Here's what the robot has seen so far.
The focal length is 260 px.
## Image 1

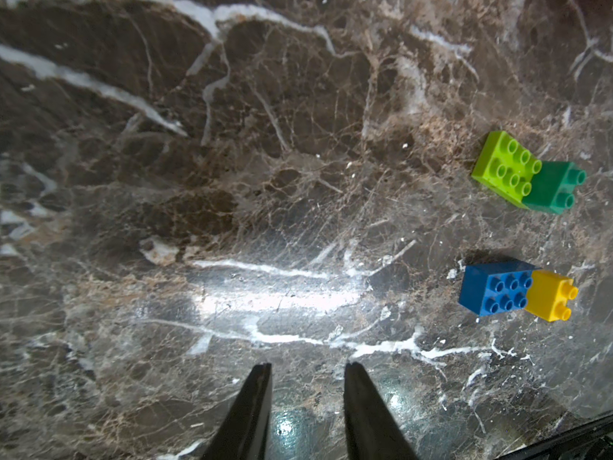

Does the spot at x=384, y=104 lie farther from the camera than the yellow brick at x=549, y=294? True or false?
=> false
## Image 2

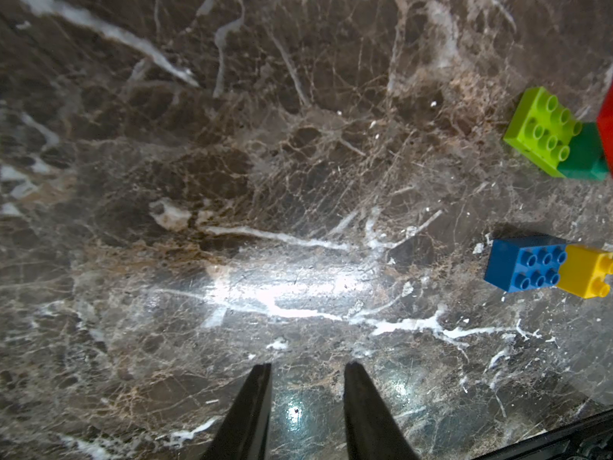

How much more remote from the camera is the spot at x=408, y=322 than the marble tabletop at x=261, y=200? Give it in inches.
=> 2.2 inches
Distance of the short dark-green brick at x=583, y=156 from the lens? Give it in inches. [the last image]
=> 6.4 inches
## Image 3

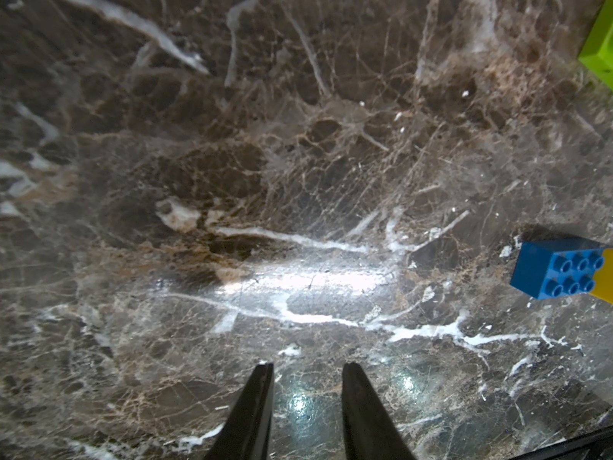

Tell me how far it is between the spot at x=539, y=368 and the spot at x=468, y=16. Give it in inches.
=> 10.9 inches
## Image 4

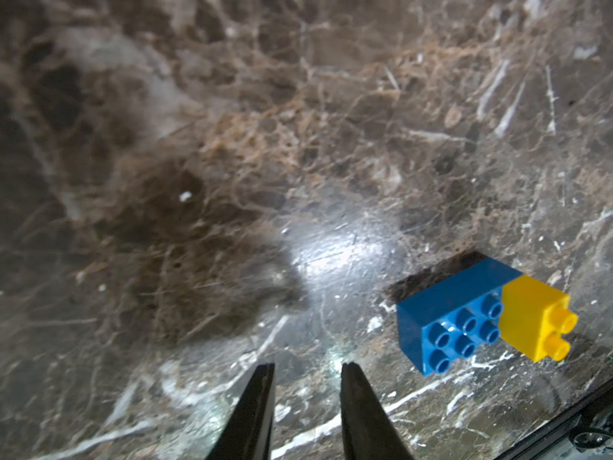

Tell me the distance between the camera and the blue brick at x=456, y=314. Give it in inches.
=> 4.8 inches
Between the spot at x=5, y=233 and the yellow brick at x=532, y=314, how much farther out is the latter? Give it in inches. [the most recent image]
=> 1.8 inches
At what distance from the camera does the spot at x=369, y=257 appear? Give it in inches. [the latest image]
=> 4.7 inches
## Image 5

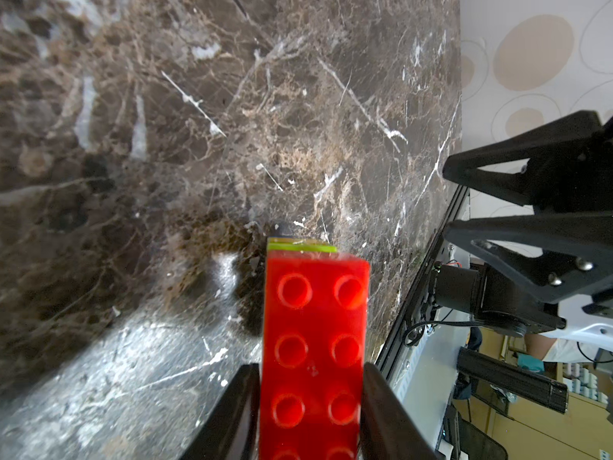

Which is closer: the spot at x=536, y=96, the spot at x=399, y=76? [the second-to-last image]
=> the spot at x=399, y=76
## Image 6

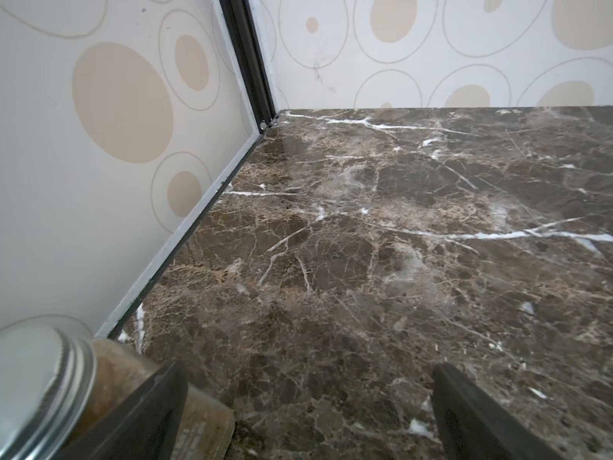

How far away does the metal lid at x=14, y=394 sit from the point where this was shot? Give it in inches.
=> 2.8 inches
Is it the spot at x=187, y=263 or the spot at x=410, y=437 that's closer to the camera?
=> the spot at x=410, y=437
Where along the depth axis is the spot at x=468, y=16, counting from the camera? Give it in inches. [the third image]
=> 4.8 inches
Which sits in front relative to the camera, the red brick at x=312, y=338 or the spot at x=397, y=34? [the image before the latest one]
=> the red brick at x=312, y=338
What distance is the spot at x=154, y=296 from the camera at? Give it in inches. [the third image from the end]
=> 3.6 inches
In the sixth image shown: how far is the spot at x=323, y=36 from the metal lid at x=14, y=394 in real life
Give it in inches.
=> 17.5 inches
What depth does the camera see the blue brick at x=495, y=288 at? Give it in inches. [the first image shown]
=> 7.4 inches
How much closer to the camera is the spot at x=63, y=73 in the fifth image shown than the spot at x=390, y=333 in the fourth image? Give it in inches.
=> 2.1 inches
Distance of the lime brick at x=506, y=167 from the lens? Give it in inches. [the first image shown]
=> 7.0 inches
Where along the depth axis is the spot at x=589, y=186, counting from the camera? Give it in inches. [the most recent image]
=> 8.9 inches
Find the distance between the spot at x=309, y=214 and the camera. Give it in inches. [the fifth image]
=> 7.5 inches
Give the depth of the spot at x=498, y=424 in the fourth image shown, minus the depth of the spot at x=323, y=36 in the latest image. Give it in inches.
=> -5.8 inches
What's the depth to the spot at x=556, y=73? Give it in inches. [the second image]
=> 6.7 inches
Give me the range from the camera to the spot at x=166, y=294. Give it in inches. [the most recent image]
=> 8.9 inches
